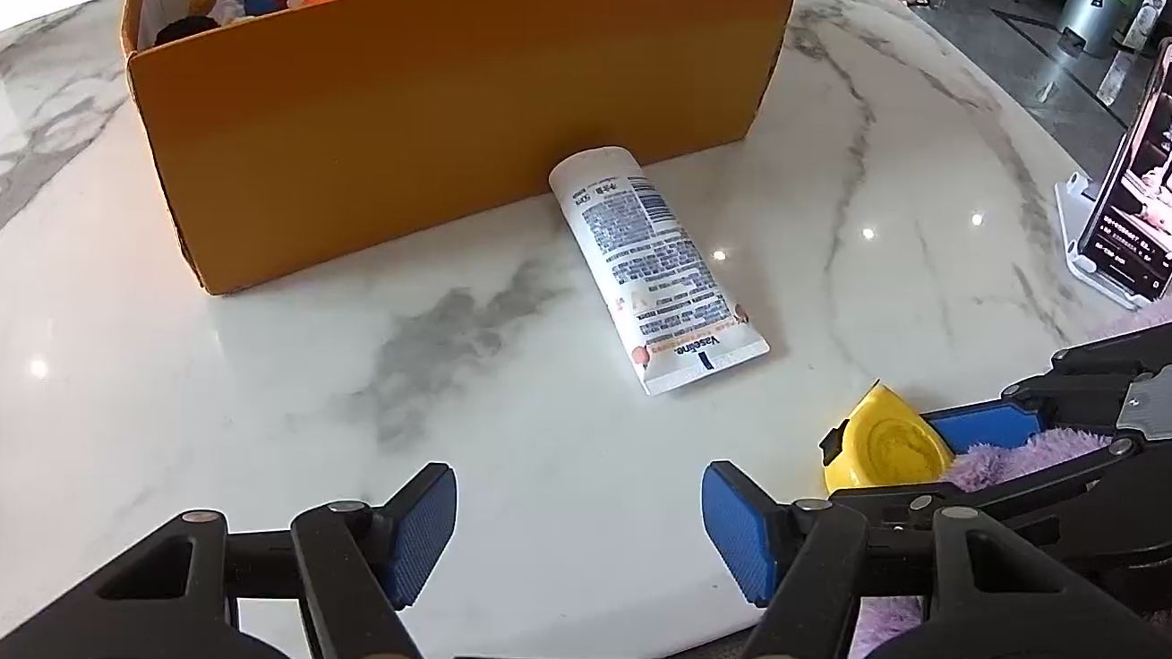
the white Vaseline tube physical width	4 cm
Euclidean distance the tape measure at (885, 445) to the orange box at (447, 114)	20 cm
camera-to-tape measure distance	21 cm
